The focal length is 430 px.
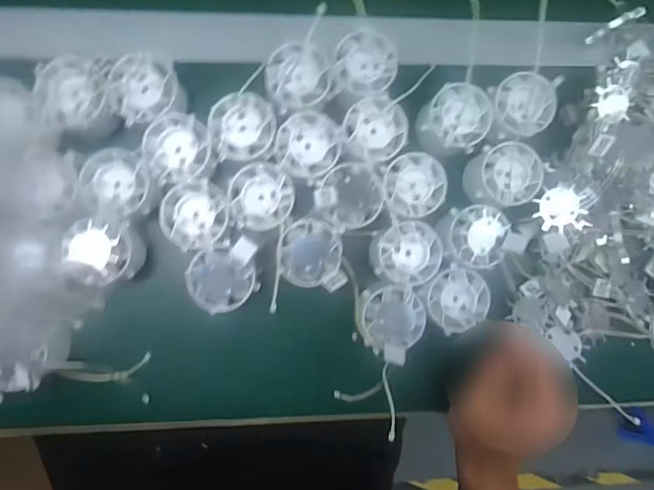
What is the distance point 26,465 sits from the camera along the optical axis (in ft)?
1.994

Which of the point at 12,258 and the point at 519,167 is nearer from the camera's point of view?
the point at 12,258

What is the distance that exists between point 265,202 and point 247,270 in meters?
0.054

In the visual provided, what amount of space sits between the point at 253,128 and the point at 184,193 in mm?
71

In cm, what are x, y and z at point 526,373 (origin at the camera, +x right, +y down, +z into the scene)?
(14.1, 9.1, 30.7)

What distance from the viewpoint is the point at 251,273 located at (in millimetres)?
320

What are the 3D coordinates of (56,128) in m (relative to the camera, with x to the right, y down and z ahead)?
(-0.195, -0.084, 0.306)

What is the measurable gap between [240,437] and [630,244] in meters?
0.426

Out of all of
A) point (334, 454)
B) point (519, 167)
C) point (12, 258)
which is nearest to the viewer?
point (12, 258)

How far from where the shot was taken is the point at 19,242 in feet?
1.000

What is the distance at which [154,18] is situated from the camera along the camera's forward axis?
1.597 ft

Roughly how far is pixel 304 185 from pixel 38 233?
19.6cm

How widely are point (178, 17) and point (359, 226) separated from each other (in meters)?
0.351

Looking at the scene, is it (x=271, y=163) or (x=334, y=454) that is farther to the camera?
(x=334, y=454)

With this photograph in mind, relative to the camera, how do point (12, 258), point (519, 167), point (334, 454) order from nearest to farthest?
point (12, 258)
point (519, 167)
point (334, 454)

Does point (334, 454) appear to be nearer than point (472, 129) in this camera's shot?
No

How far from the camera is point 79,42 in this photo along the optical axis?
1.495ft

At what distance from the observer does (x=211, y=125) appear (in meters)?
0.320

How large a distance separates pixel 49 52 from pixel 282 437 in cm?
47.9

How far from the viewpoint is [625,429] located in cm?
111.2

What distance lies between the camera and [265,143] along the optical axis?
326mm

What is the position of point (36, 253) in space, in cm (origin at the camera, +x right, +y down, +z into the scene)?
(-21.0, 0.6, 30.4)

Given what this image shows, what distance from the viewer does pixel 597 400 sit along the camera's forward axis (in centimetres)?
36.6
